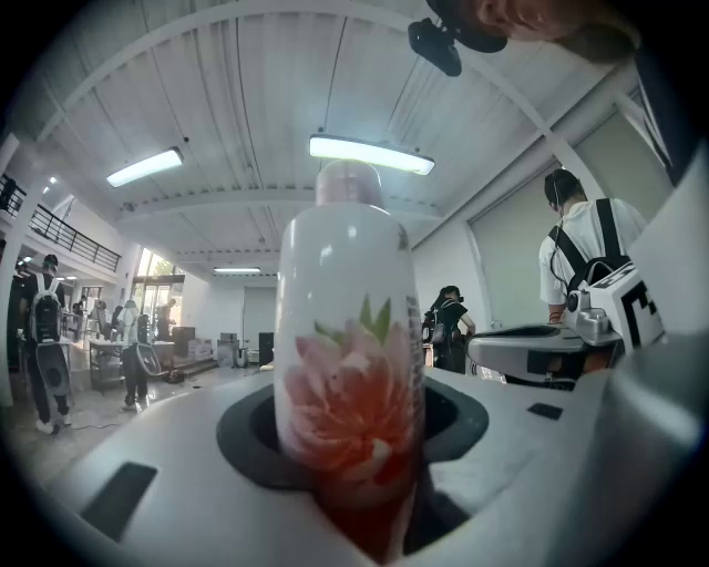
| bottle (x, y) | column 348, row 367 |
